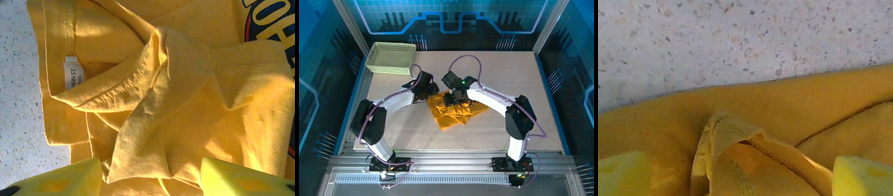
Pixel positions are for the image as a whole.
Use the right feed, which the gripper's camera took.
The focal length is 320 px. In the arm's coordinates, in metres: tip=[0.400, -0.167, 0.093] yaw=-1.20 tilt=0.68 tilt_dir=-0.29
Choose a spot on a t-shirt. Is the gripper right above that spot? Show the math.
T-shirt: pixel (744, 177)
Going straight down, the gripper lands at: (681, 132)
Error right in the picture ≈ 0.019 m
Error up in the picture ≈ -0.016 m
Picture right, in the arm's axes = (cos(yaw), sin(yaw)) = (cos(-1.20), sin(-1.20)) = (0.362, -0.932)
Picture up, in the arm's axes = (-sin(yaw), cos(yaw)) = (0.932, 0.362)
Move = error right × picture right + error up × picture up = 0.019 × (0.362, -0.932) + (-0.016) × (0.932, 0.362) = (-0.008, -0.024) m
Goal = tip + move = (0.400, -0.167) + (-0.008, -0.024) = (0.392, -0.191) m
Length of the move = √((-0.008)² + (-0.024)²) = 0.025 m
Lined up (within 0.02 m)? 0.025 ≥ 0.02, so no
